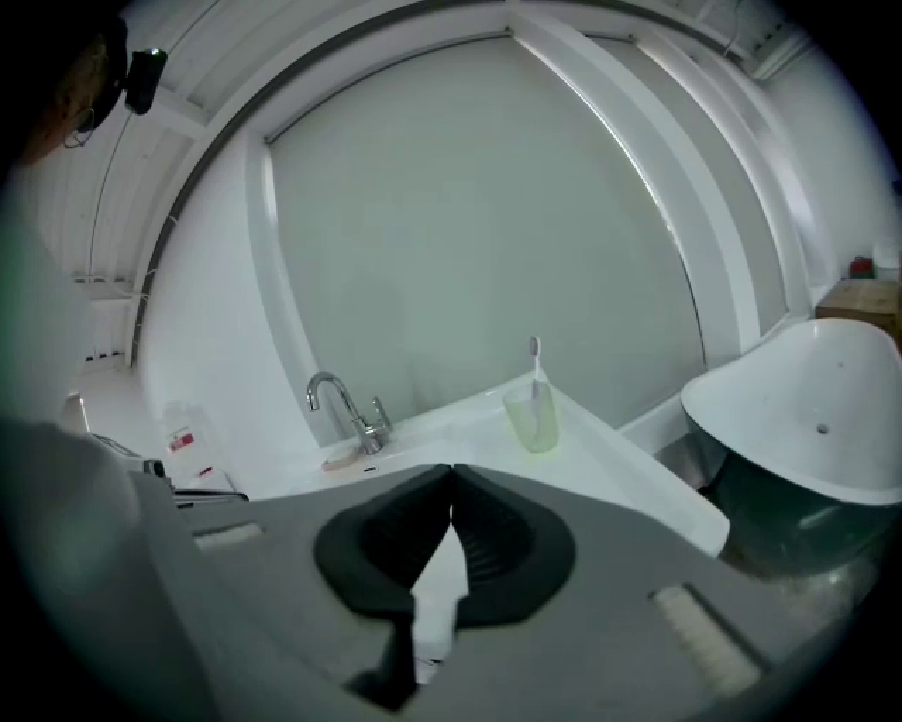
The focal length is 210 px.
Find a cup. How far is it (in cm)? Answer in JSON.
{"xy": [534, 420], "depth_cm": 30.8}
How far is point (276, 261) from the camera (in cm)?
69.8
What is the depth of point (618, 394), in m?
0.657
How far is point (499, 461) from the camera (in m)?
0.344
